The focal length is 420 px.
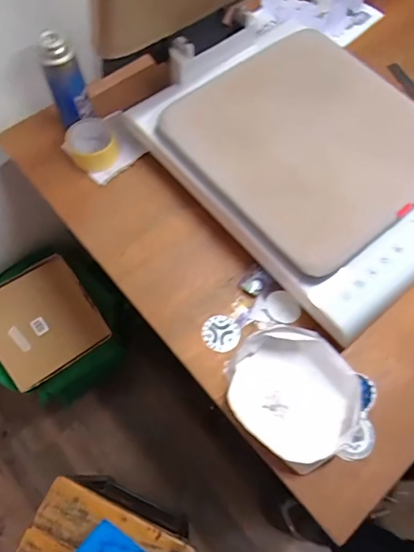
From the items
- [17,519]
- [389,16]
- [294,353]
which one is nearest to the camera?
[294,353]

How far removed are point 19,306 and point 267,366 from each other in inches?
28.17

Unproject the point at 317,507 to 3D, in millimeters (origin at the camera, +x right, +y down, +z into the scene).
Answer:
(150, 316, 580)

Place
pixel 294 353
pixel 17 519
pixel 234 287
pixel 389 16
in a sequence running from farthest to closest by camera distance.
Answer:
pixel 17 519 > pixel 389 16 > pixel 234 287 > pixel 294 353

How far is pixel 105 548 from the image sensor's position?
73.7 cm

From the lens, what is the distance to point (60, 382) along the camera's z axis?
3.858 ft

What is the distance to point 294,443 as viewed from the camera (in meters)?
0.61

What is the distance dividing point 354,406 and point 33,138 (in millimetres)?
718

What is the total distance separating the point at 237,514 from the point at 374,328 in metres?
0.88

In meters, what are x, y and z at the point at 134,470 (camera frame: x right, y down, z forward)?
(-0.222, 0.599, 1.303)

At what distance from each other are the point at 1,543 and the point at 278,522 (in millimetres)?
795

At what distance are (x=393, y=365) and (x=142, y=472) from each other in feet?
3.04

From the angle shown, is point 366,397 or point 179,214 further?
point 179,214

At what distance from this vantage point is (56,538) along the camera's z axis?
762 millimetres

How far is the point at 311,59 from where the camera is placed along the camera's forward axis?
770 millimetres

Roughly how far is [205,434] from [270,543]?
0.35 m

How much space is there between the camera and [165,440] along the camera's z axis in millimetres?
1324

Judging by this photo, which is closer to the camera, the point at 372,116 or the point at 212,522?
the point at 372,116

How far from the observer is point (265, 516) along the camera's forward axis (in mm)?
1266

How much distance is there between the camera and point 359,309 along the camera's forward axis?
2.081 feet

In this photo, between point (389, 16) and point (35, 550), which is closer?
point (35, 550)

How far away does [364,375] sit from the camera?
0.66 m

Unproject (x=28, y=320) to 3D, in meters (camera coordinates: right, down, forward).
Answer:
(-0.453, 0.113, 1.077)
